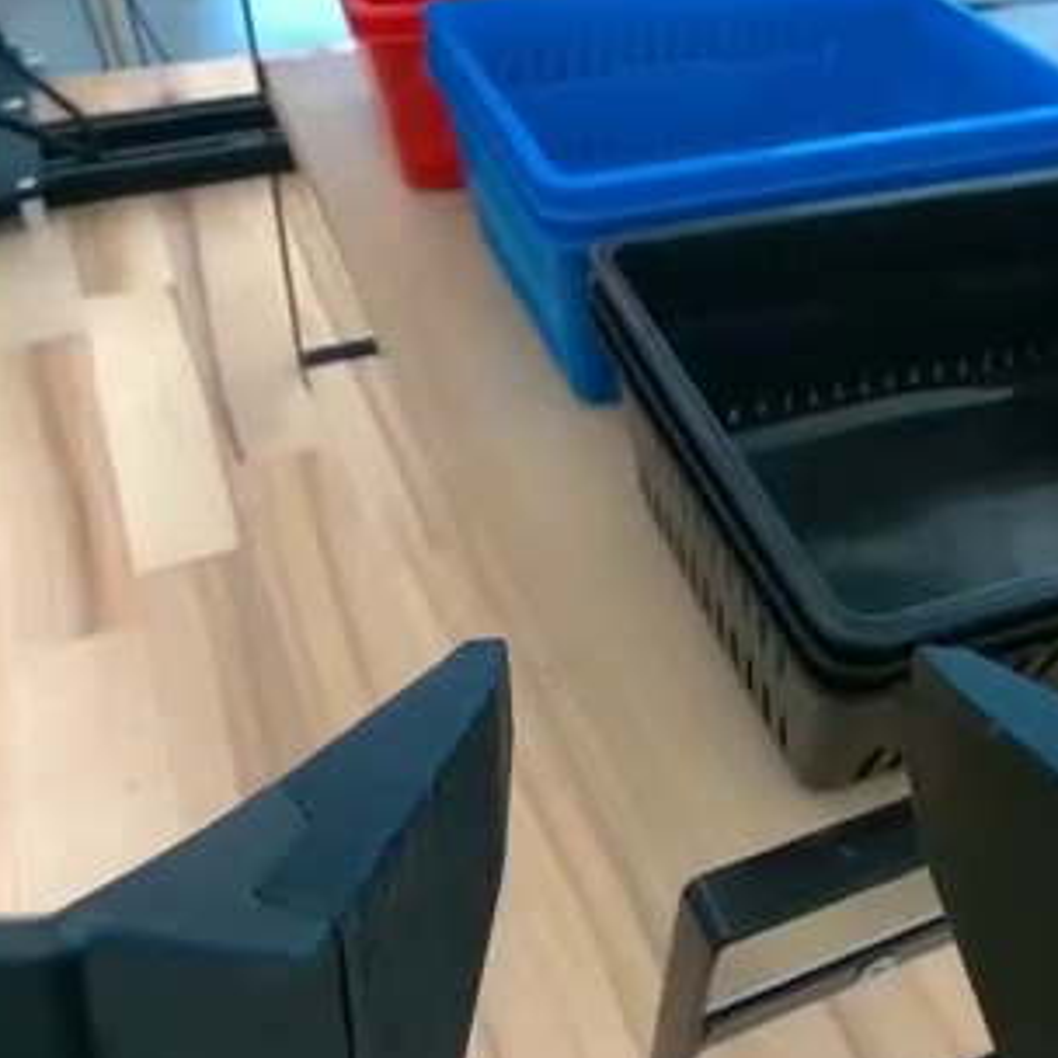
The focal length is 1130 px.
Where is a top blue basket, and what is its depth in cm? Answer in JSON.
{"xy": [736, 92], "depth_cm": 35.9}
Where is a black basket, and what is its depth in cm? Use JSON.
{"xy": [1052, 429], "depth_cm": 27.8}
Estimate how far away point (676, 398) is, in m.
0.20
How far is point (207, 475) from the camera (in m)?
0.49
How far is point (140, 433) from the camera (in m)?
0.51
